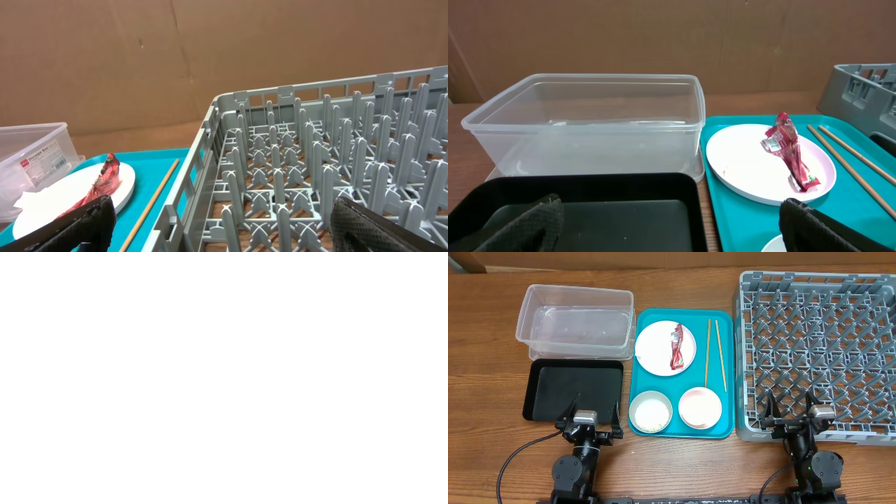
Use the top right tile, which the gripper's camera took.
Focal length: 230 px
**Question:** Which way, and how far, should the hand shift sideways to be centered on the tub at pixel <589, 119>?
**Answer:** 17.4 centimetres to the left

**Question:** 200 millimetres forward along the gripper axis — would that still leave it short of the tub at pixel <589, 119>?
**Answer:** Yes

